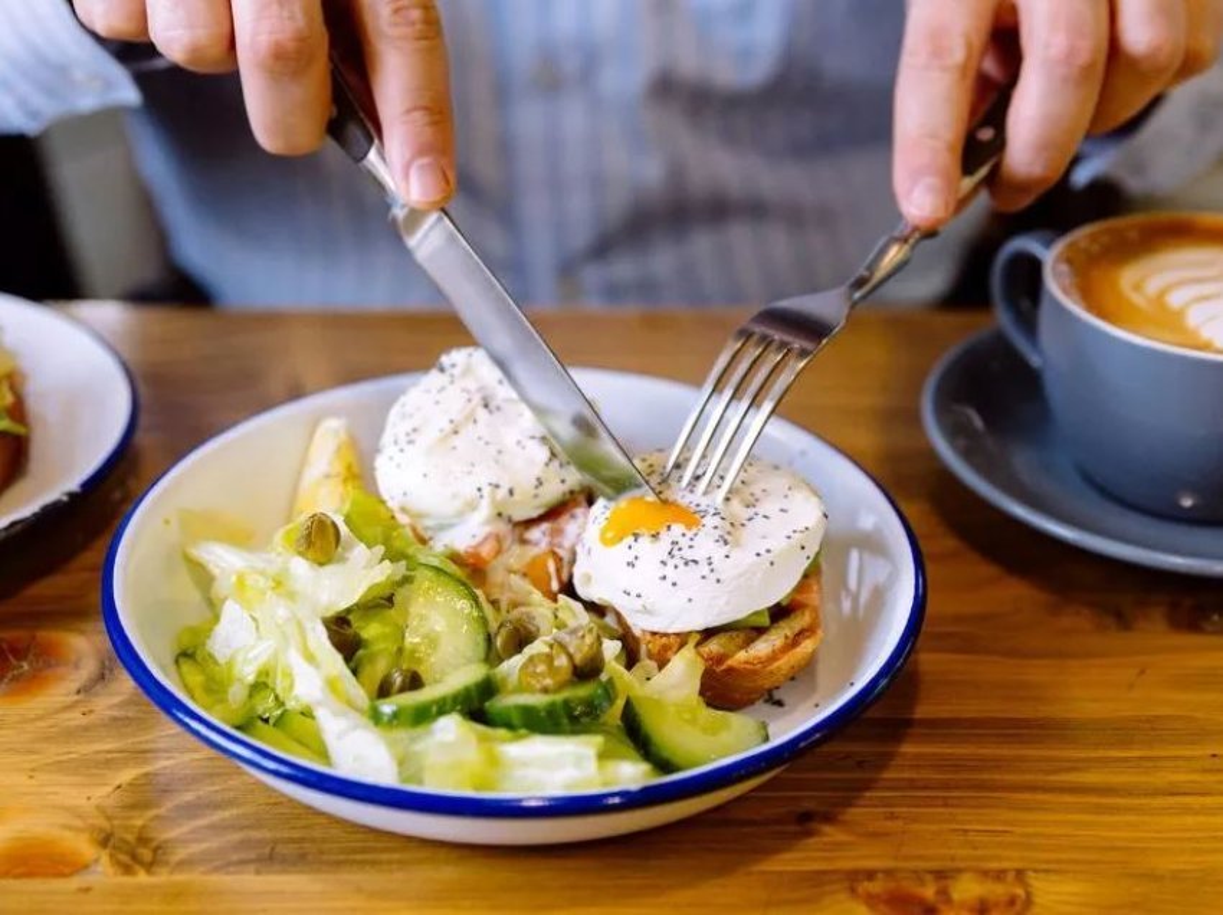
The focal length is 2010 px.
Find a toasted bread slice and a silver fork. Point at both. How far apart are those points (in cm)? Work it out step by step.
Toasted bread slice: at (747, 649), depth ≈ 56.9 cm
Silver fork: at (800, 335), depth ≈ 62.0 cm
Difference in the image plane ≈ 9.4 cm
Depth difference = 62.0 − 56.9 = 5.1 cm
Distance = √(difference in the image plane² + depth difference²) = √(9.4² + 5.1²) = 10.7 cm
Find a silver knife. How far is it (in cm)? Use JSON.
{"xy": [492, 315], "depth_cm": 58.6}
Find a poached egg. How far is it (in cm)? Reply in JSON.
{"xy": [699, 550], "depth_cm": 56.2}
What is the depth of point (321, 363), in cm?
77.7
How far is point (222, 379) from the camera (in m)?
0.758
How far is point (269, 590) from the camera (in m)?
0.558
